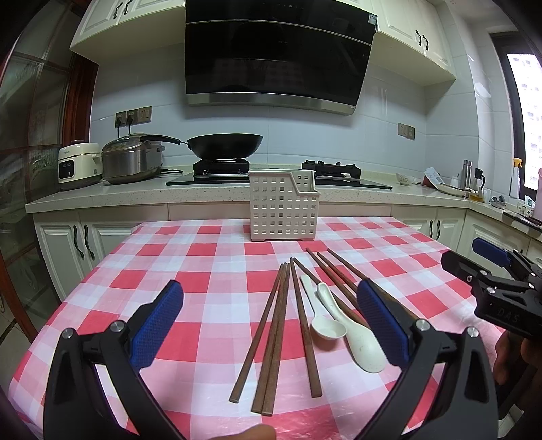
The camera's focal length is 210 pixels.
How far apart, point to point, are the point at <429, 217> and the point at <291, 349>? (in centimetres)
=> 85.9 cm
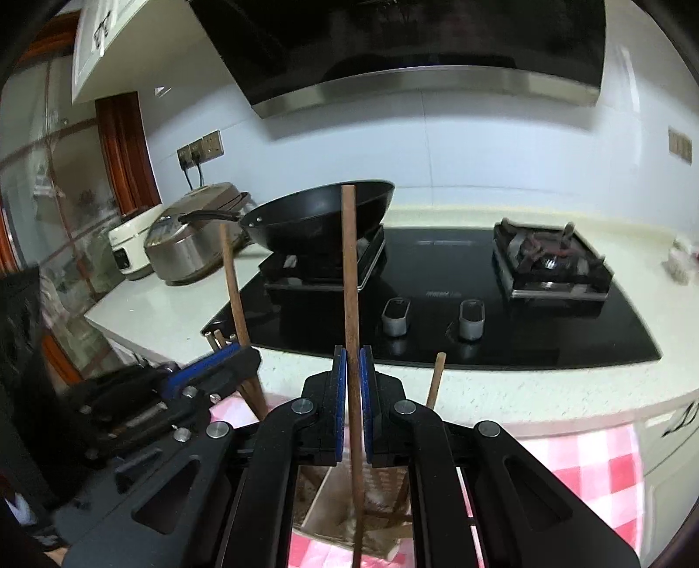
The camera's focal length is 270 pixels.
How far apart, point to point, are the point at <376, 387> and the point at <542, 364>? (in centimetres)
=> 29.6 cm
